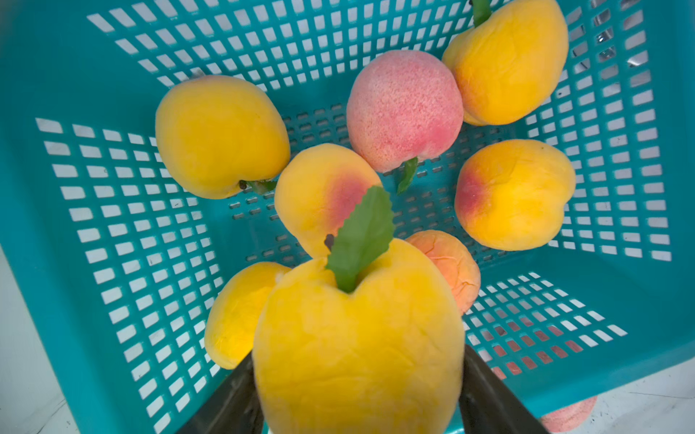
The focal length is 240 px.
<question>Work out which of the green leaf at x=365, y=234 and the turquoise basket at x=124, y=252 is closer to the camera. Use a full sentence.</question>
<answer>Looking at the green leaf at x=365, y=234 and the turquoise basket at x=124, y=252, the camera sits closer to the green leaf.</answer>
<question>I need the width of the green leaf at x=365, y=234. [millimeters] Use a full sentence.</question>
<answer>Edge to edge, the green leaf at x=365, y=234 spans 16 millimeters.</answer>
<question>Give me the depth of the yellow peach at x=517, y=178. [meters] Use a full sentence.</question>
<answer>From where the picture was taken, the yellow peach at x=517, y=178 is about 0.156 meters away.</answer>
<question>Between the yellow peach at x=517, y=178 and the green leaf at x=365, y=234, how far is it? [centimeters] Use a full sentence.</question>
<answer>The distance of the green leaf at x=365, y=234 from the yellow peach at x=517, y=178 is about 13.0 centimeters.</answer>
